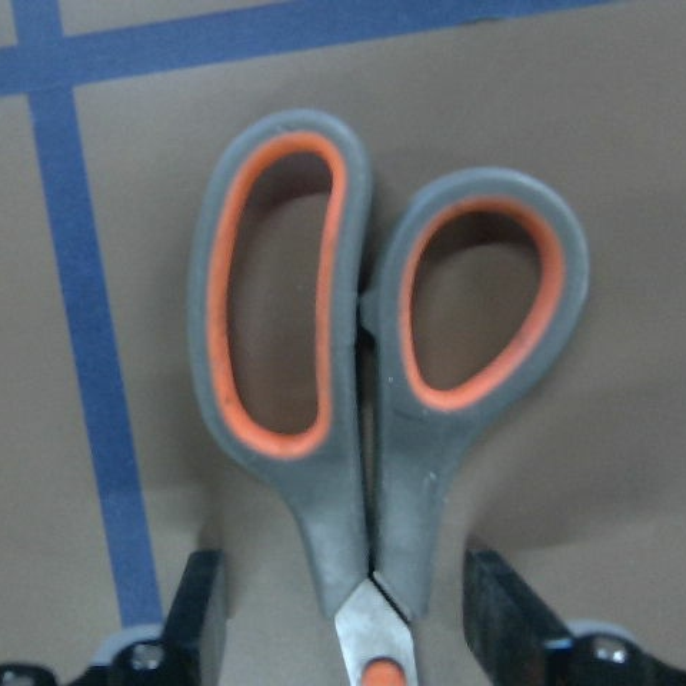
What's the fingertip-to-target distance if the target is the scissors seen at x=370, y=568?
About 2 cm.

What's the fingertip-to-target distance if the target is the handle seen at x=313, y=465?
About 4 cm.

